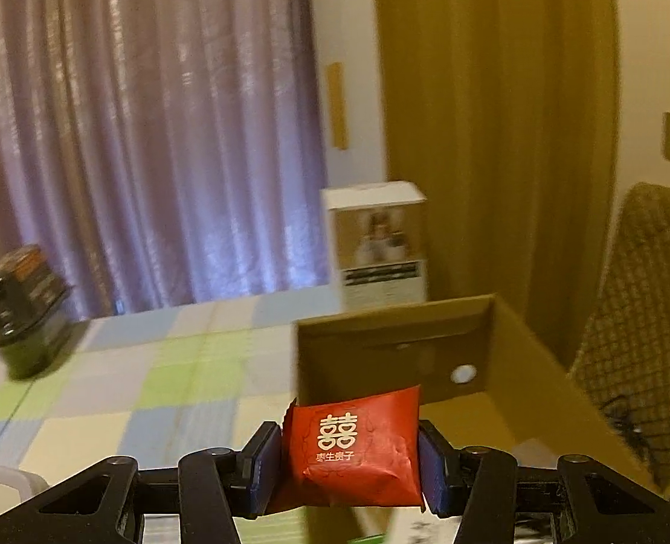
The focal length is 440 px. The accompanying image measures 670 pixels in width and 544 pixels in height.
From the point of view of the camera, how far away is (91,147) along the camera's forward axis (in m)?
1.37

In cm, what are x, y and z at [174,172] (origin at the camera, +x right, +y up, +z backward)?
(-56.5, 36.0, -151.2)

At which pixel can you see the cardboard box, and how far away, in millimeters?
(541, 352), 354 millimeters

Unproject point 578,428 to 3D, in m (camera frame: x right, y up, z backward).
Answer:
(0.187, -0.115, -0.295)

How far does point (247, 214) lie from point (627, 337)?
1.27 m

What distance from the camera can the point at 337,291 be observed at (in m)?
0.66

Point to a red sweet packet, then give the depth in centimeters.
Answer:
(357, 457), 12.0 centimeters

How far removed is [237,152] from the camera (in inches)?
59.05

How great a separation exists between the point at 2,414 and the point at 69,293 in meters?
0.26

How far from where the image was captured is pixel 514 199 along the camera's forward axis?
804 mm

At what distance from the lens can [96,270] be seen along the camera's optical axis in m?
1.51

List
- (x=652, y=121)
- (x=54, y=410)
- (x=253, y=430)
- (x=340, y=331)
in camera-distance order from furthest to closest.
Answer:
(x=652, y=121) → (x=54, y=410) → (x=253, y=430) → (x=340, y=331)

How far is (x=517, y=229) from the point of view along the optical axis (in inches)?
32.63

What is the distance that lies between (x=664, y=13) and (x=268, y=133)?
1.23 meters

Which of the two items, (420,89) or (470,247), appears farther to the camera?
(470,247)

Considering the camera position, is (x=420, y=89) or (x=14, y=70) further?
(x=14, y=70)

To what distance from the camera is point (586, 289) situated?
91.7 centimetres

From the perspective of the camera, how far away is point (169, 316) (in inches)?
29.64

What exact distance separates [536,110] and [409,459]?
31.53 inches
